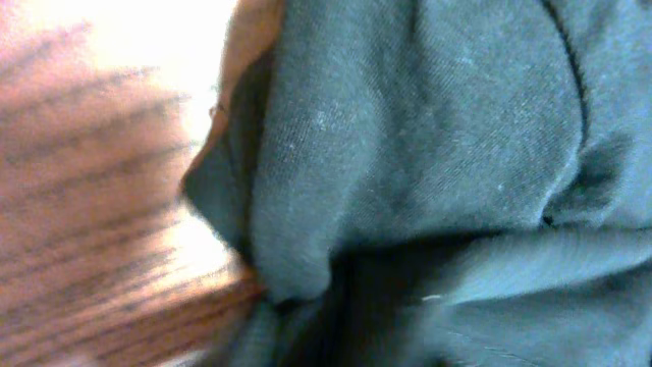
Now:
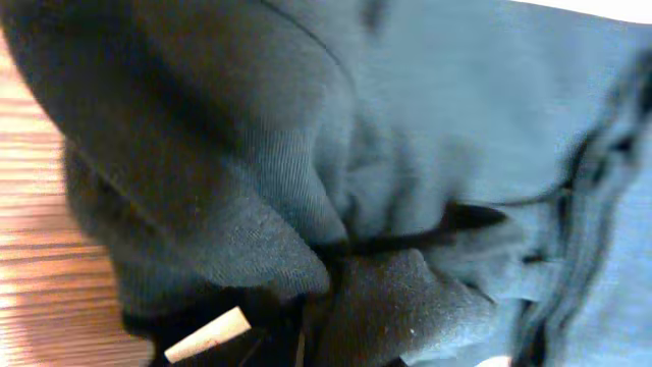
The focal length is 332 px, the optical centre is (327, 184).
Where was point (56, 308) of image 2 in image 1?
out of view
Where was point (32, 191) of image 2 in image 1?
out of view
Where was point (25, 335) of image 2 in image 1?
out of view
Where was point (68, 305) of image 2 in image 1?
out of view
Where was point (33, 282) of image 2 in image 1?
out of view
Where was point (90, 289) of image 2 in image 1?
out of view
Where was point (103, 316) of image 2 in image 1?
out of view
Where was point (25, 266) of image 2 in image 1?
out of view
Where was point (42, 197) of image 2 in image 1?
out of view
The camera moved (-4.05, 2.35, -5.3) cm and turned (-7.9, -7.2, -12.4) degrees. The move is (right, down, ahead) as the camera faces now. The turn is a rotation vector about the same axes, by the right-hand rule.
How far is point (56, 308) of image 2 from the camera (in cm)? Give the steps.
Match in image 1: out of view, so can't triangulate
Depth: about 13.9 cm
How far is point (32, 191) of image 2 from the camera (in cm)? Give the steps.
Match in image 1: out of view, so can't triangulate
Depth: about 12.1 cm
